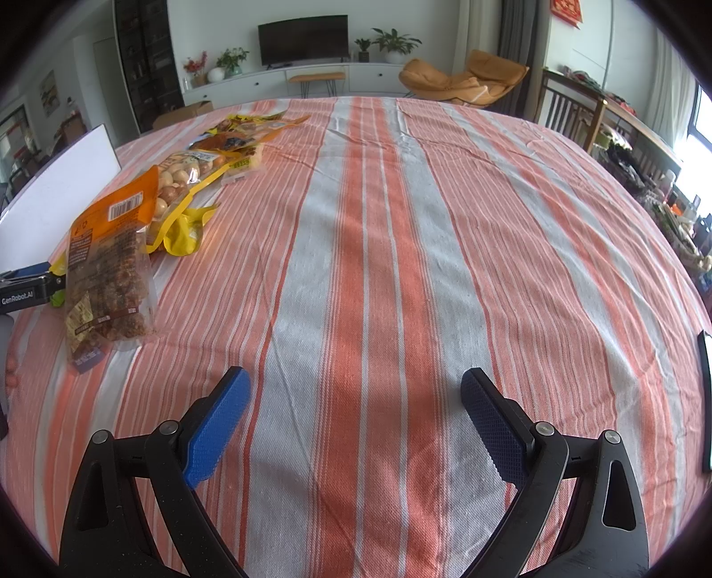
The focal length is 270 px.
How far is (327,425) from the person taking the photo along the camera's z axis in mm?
99

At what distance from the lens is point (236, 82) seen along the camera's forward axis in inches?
74.77

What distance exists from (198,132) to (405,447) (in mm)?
511

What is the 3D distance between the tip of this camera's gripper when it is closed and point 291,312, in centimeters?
4.1

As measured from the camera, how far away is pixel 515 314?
0.128m

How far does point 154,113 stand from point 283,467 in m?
3.696

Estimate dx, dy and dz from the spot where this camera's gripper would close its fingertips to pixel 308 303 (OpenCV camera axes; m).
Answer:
(-0.023, -0.031, 0.006)

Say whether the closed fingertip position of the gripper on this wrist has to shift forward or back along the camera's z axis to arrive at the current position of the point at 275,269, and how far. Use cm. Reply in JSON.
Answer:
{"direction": "forward", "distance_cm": 2.0}

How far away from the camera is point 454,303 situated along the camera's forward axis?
134mm

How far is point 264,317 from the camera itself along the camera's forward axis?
0.130 meters

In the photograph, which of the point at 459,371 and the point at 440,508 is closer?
the point at 440,508

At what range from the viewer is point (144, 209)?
13.1 centimetres

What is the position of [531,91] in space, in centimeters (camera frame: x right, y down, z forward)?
(143.3, -161.8, 137.8)

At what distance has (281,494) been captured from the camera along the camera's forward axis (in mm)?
81

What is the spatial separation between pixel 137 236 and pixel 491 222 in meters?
0.233

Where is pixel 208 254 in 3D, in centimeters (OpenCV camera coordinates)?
(-9.4, -2.5, 15.9)

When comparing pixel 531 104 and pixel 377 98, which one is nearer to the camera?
pixel 377 98

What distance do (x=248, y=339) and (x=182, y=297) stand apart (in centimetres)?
5.5

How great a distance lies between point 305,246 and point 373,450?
0.384 ft

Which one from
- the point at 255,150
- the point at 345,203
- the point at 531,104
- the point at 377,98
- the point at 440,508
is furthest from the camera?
the point at 531,104

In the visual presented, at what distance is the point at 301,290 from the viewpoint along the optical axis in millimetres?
140

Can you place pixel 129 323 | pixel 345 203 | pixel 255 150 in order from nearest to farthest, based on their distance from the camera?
pixel 129 323, pixel 345 203, pixel 255 150

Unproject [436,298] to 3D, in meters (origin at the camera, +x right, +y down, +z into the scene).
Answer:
(0.043, 0.003, 0.136)

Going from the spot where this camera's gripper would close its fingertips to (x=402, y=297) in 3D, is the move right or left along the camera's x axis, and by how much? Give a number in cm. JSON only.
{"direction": "right", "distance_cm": 2.4}

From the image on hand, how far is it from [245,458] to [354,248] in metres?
0.123

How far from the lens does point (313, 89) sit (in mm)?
1981

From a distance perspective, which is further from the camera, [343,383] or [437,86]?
[437,86]
